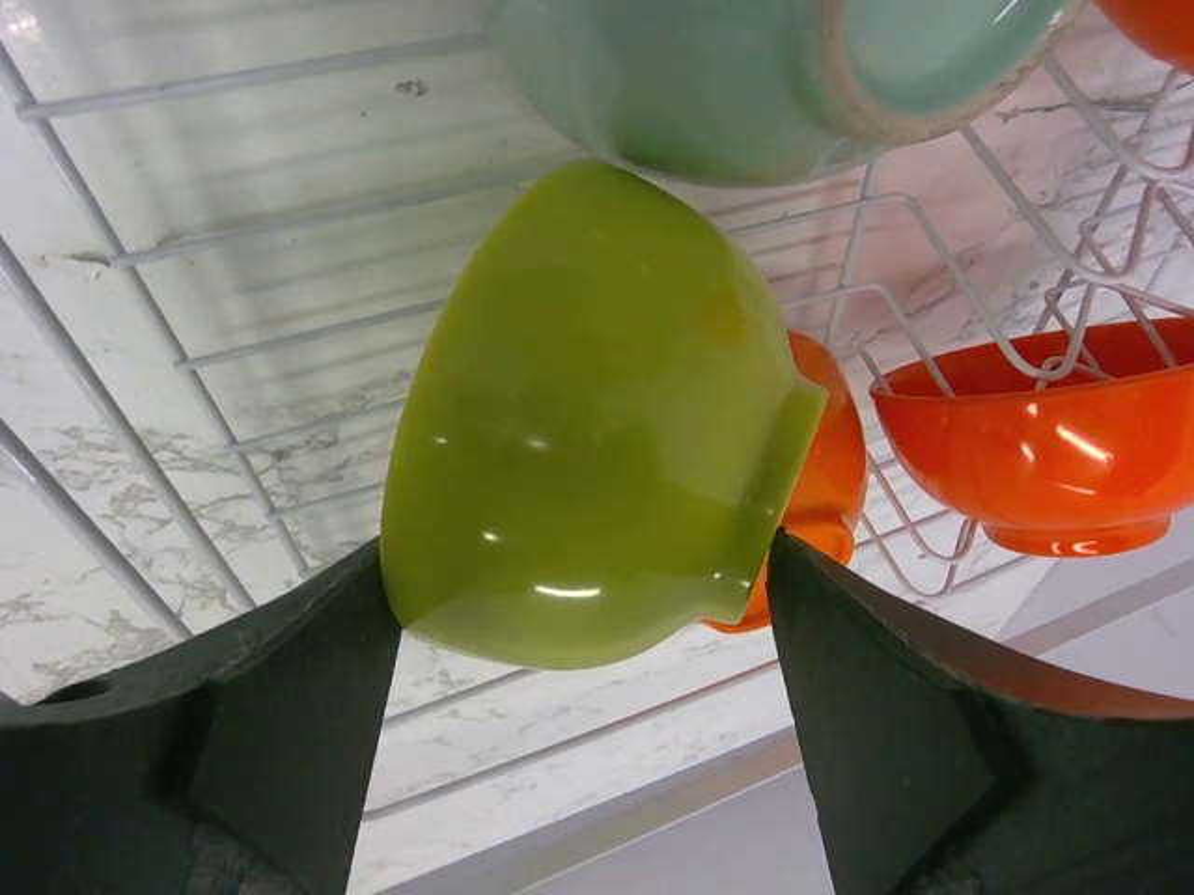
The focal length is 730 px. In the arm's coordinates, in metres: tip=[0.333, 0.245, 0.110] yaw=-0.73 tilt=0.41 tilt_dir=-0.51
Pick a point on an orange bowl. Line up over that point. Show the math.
Orange bowl: pixel (1075, 467)
Going straight down, the gripper lands at: (584, 551)
Gap right in the image ≈ 0.141 m
Gap up in the image ≈ -0.023 m, ignoring height (the point only appears above the landing spot because of the viewpoint)
Image right, in the arm's axes = (cos(yaw), sin(yaw)) = (cos(-0.73), sin(-0.73)) = (0.745, -0.667)
Image up, in the arm's axes = (-sin(yaw), cos(yaw)) = (0.667, 0.745)
Move = gap right × image right + gap up × image up = 0.141 × (0.745, -0.667) + (-0.023) × (0.667, 0.745) = (0.090, -0.111) m
Target = tip + move = (0.333, 0.245) + (0.090, -0.111) = (0.423, 0.134) m
Distance to move = √(0.090² + (-0.111)²) = 0.143 m
Already lined up (within 0.02 m)? 0.143 ≥ 0.02, so no
